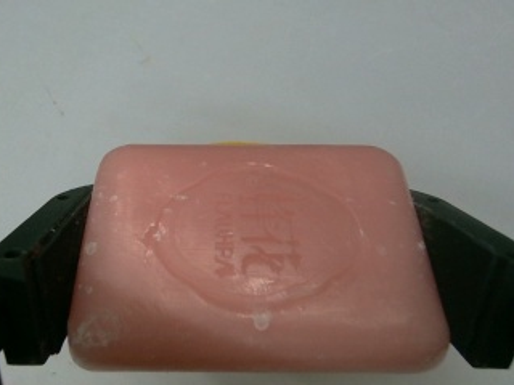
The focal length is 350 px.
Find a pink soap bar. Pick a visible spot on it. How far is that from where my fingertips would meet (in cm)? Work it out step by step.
Where the fingertips would meet: pixel (240, 212), depth ~ 11.2 cm
Pink soap bar: pixel (254, 268), depth ~ 7.1 cm
Ahead = object depth - fingertip depth = 7.1 - 11.2 = -4.1 cm
Right of the fingertips ~ 0.0 cm
Down from the fingertips ~ 0.9 cm
Distance = sqrt(ahead**2 + right**2 + down**2) = sqrt((-4.1)**2 + 0.0**2 + 0.9**2) = 4.2 cm
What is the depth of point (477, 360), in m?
0.067
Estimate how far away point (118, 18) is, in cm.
28.1
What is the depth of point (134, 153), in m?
0.086
